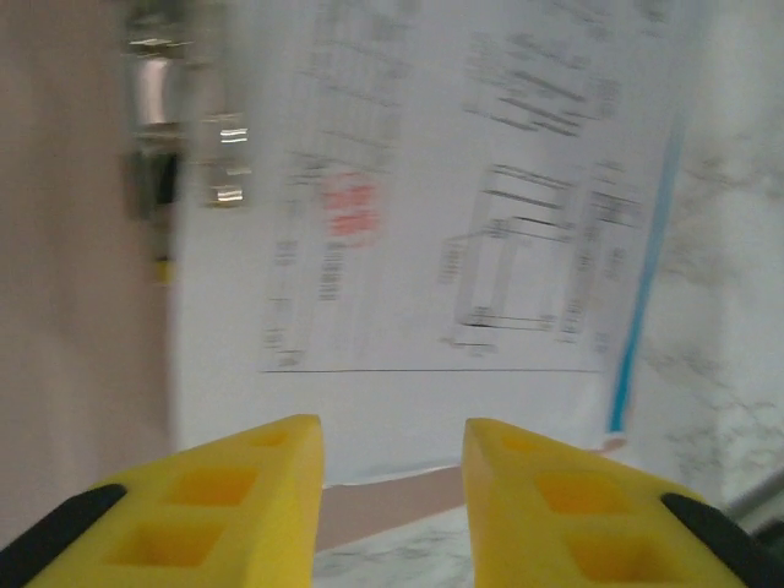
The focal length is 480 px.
The Euclidean distance from the gripper fingertips to the files located at (490, 197) is 12.1 centimetres.
The blue strip located at (647, 273) lies to the gripper's right.
Only counting the approach direction, the blue strip located at (647, 273) is forward of the fingertip plane by 15.0 centimetres.
